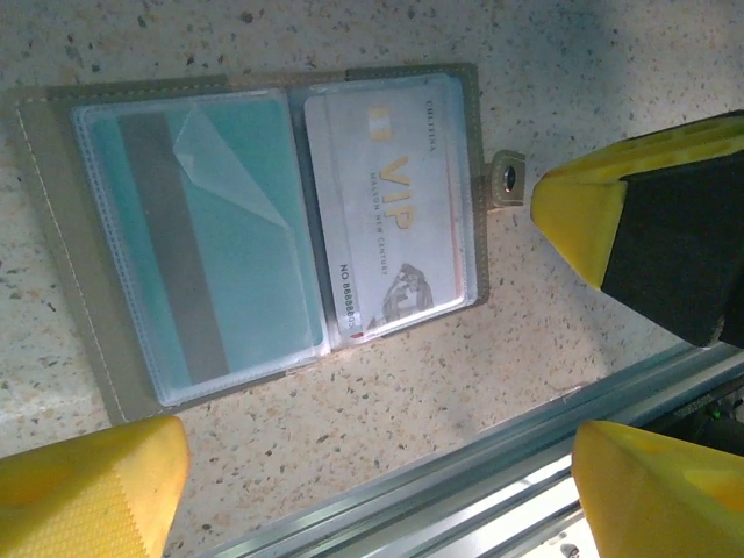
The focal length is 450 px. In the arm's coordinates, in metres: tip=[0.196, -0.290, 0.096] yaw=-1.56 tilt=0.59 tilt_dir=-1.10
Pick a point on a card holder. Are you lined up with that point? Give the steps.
Card holder: at (254, 226)
Going straight down, the gripper lands at: (265, 334)
Offset right in the image: about -0.003 m
Offset up in the image: about 0.038 m
Image right, in the arm's axes = (cos(yaw), sin(yaw)) = (cos(-1.56), sin(-1.56)) = (0.011, -1.000)
Image up, in the arm's axes = (-sin(yaw), cos(yaw)) = (1.000, 0.011)
Move = offset right * image right + offset up * image up = -0.003 * (0.011, -1.000) + 0.038 * (1.000, 0.011) = (0.038, 0.003) m
New position = tip + move = (0.196, -0.290) + (0.038, 0.003) = (0.234, -0.287) m
Distance to move = sqrt(0.038^2 + 0.003^2) = 0.038 m
Lined up (within 0.02 m)? 0.038 >= 0.02, so no
